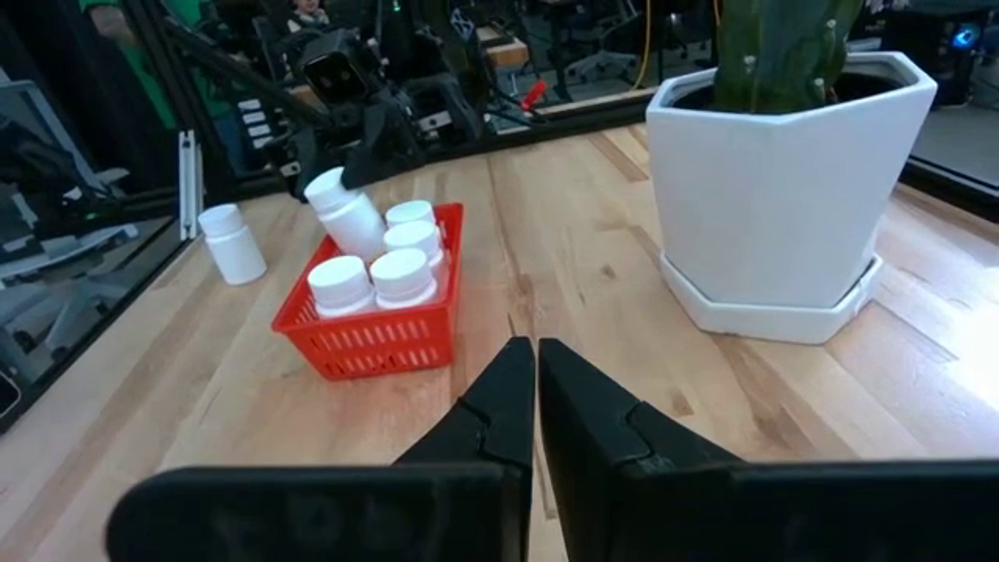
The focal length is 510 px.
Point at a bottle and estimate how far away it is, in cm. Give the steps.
Position in the image: (230, 241)
Edge pixels: (215, 207), (248, 281)
Size in pixels = √((248 − 215)² + (281 − 207)²) = 81 px
Actual size ≈ 7.6 cm
Depth = focal length × actual size ÷ size in pixels = 510 × 7.6 ÷ 81 = 47.9 cm
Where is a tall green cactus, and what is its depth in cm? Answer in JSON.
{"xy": [782, 36], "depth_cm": 24.4}
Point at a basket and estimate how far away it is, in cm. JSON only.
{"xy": [383, 342], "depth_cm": 31.5}
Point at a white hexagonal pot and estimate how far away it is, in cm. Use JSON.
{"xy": [775, 181], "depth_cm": 24.5}
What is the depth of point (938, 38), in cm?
266.8
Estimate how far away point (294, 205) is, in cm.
66.6
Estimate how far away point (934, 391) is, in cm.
25.4
